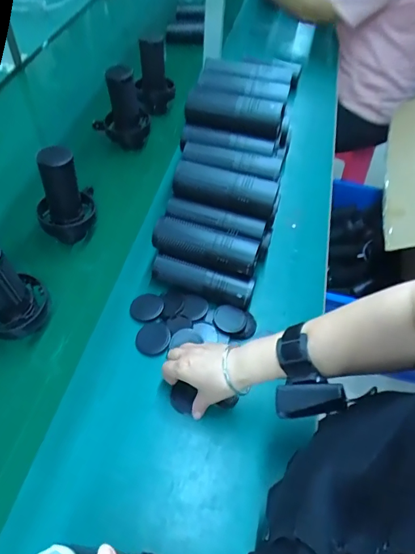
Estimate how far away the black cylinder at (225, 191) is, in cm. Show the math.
Edge pixels: (173, 174), (277, 203)
Real span ~ 16.8 cm
Span in pixels = sqrt((277 - 173)**2 + (203 - 174)**2) = 108 px
Focal length ~ 410 px
Distance from the camera = focal length * real span / span in pixels = 410 * 16.8 / 108 = 63.8 cm
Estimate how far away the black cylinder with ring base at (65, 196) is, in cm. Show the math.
Edge pixels: (65, 147), (66, 244)
Real span ~ 16.3 cm
Span in pixels = sqrt((66 - 65)**2 + (244 - 147)**2) = 97 px
Distance from the camera = focal length * real span / span in pixels = 410 * 16.3 / 97 = 68.9 cm
